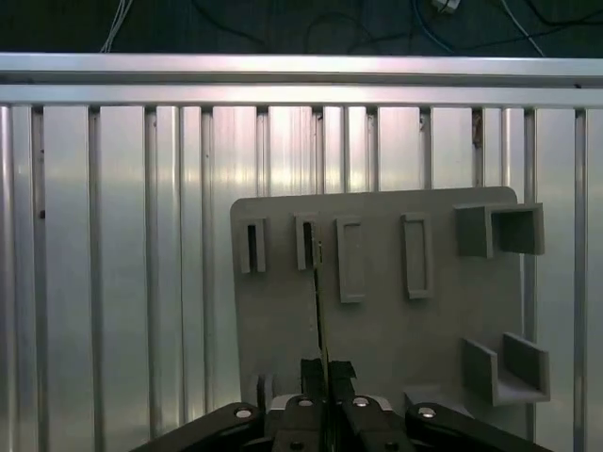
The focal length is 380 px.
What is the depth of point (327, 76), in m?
0.270
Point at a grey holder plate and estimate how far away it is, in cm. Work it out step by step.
Pixel: (421, 286)
Endpoints: (237, 320), (521, 310)
Span in the image = √((521 - 237)² + (320 - 310)²) = 284 px
Actual span ≈ 20.5 cm
Depth = focal length · actual span / span in the image = 380 · 20.5 / 284 = 27.4 cm
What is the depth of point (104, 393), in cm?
26.7
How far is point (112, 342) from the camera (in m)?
0.266
